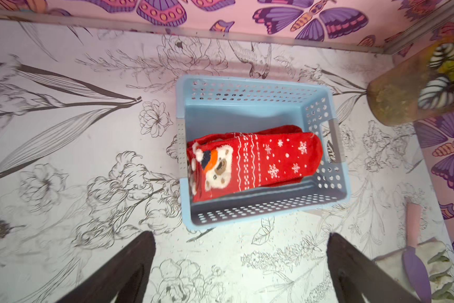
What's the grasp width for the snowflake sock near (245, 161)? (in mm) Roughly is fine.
83
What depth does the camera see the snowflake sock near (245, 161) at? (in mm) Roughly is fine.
279
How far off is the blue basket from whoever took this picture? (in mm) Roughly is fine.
356
